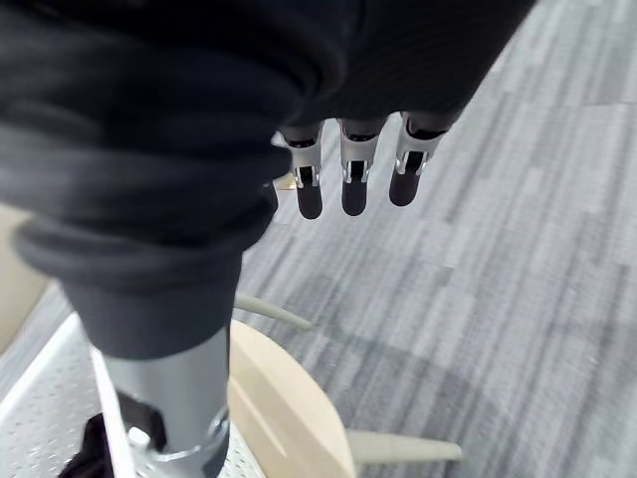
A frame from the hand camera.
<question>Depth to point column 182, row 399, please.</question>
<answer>8.4 centimeters</answer>
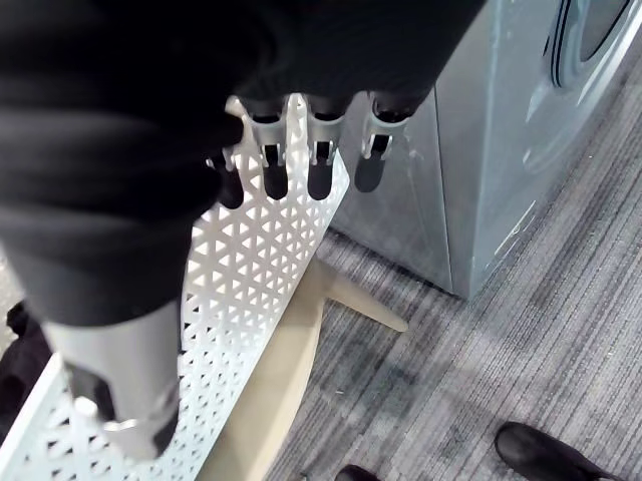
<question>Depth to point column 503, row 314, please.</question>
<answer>53.2 centimeters</answer>
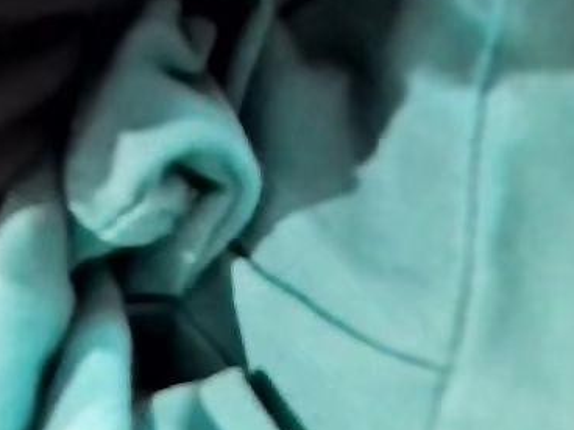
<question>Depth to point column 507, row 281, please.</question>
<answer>9.0 centimeters</answer>
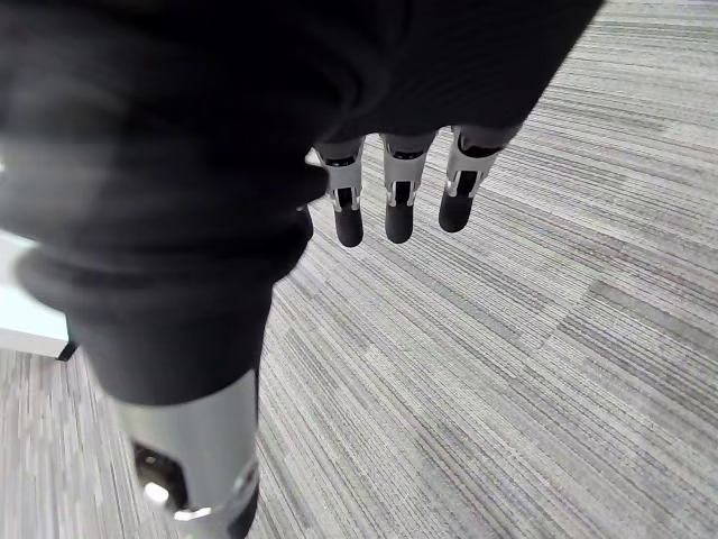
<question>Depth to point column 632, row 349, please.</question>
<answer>48.4 centimeters</answer>
